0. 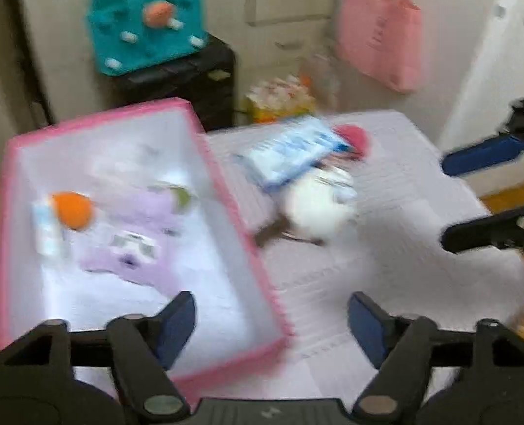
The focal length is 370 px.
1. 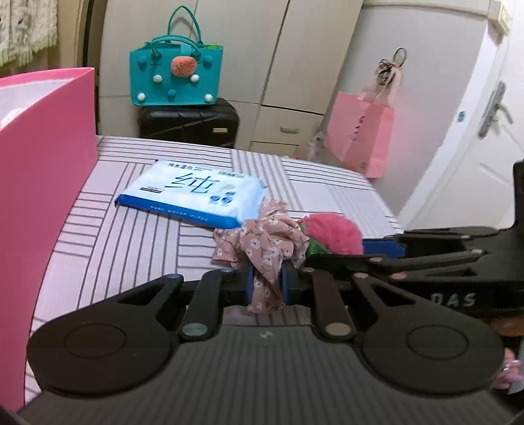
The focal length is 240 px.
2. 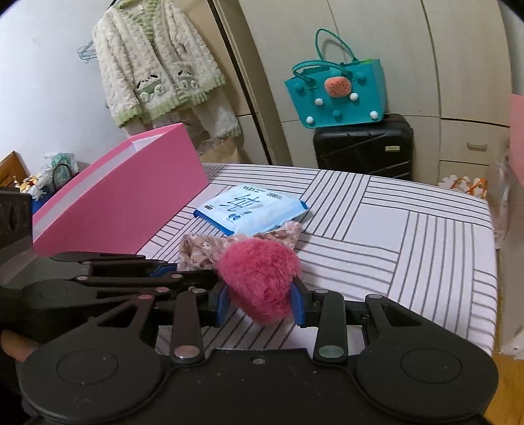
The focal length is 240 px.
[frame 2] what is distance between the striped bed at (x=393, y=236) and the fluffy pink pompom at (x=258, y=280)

Approximately 13.9 cm

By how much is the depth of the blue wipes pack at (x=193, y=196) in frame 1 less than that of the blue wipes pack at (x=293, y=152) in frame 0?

25.0 cm

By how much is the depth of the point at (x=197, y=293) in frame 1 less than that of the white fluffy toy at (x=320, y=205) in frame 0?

28.6 cm

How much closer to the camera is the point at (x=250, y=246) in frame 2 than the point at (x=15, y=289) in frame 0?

10.8 cm

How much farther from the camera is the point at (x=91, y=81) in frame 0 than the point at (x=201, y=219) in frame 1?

79.4 cm

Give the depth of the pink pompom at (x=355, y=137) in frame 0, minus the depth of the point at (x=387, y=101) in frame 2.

-26.9 cm

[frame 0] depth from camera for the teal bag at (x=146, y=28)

Approximately 78.6 cm

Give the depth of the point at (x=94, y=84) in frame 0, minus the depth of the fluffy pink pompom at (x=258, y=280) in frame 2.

86.6 cm

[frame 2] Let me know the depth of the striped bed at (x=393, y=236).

Approximately 19.4 cm

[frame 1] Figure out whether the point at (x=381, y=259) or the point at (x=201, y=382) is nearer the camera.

The point at (x=201, y=382)

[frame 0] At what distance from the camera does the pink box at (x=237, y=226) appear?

Approximately 28.7 cm

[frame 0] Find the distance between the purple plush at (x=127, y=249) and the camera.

Approximately 33.4 cm

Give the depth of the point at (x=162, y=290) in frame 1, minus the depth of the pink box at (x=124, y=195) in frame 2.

-18.4 cm

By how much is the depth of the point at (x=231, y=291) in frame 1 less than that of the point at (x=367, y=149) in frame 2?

61.2 cm

